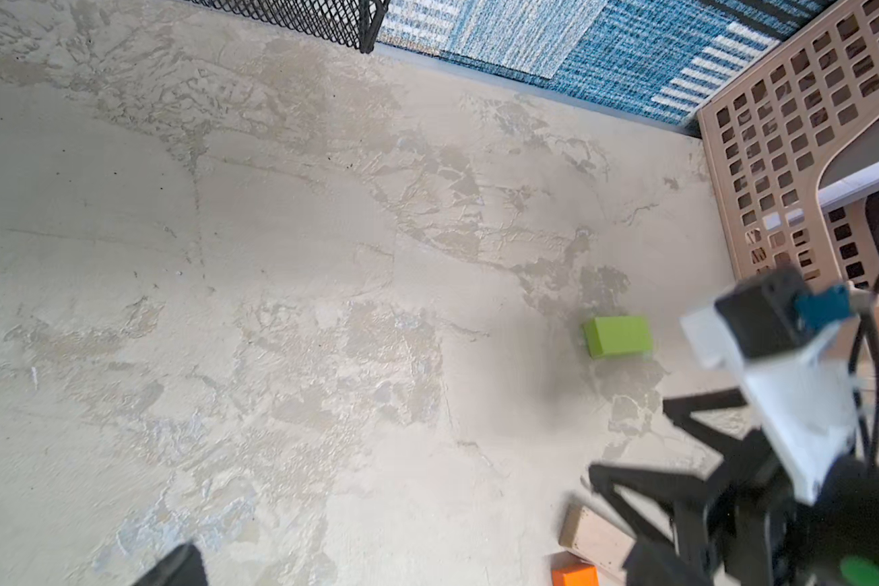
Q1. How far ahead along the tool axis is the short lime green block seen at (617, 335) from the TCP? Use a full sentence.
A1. In the pointing direction, the distance still to close between the jaws and the short lime green block seen at (617, 335) is 27.3 centimeters.

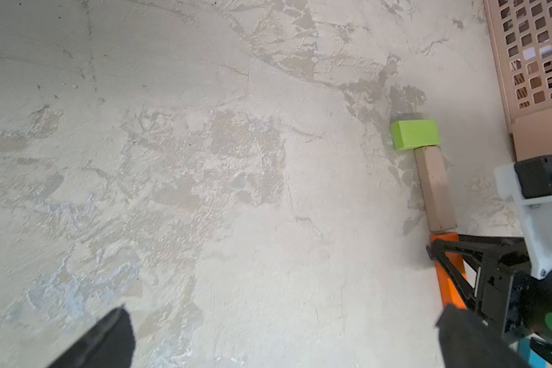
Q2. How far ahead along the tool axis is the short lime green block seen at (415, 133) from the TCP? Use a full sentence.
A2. In the pointing direction, the distance still to close between the jaws and the short lime green block seen at (415, 133) is 28.2 centimeters.

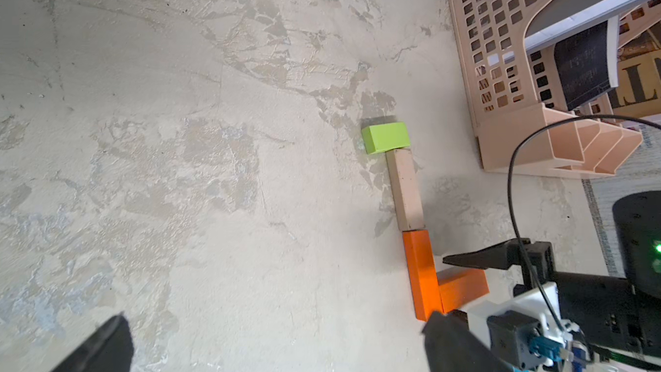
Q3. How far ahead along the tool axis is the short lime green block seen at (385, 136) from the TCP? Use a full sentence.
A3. In the pointing direction, the distance still to close between the jaws and the short lime green block seen at (385, 136) is 28.8 centimeters.

